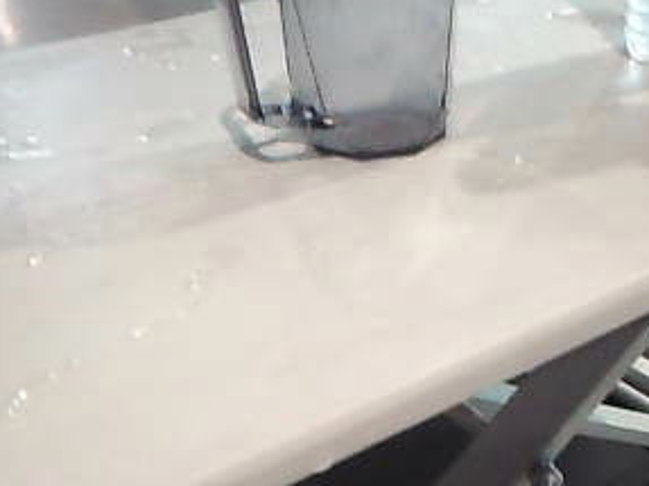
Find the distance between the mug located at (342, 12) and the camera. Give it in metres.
0.420 m
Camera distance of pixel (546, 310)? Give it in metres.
0.323 m
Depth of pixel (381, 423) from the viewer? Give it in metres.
0.288 m
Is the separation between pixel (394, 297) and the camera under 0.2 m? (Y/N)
N
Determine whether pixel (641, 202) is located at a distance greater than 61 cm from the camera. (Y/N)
N
